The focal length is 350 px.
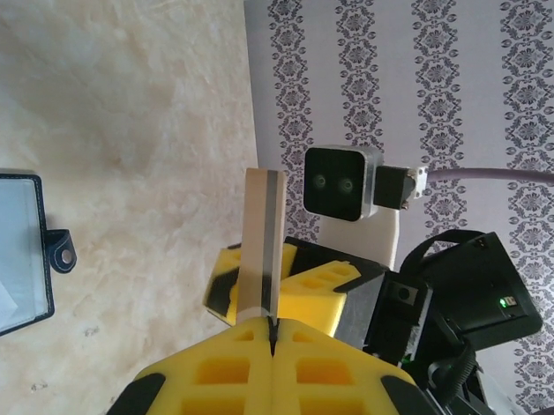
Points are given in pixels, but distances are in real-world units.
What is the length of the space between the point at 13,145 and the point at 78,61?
0.101 meters

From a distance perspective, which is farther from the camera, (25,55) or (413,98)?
(413,98)

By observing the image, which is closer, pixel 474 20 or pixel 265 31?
pixel 474 20

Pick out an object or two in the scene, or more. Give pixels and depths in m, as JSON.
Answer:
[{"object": "card holder", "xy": [16, 253], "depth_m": 0.222}]

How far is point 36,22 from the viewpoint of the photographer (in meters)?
0.257

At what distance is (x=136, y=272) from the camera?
0.341m

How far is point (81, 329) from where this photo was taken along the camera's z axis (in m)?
0.275

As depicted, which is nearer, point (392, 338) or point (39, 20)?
point (392, 338)

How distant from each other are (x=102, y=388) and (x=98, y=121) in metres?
0.234

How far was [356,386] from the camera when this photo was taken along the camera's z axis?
0.061m

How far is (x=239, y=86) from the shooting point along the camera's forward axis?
62.7cm

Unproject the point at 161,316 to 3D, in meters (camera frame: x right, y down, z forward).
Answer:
(-0.126, 0.119, 0.373)

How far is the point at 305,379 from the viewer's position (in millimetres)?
71

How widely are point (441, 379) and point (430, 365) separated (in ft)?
0.035

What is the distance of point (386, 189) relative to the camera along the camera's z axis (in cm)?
19.2

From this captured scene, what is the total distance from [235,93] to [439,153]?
1.247ft

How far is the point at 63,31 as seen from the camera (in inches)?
11.01

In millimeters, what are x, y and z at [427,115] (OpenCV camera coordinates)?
(270, -165, 628)
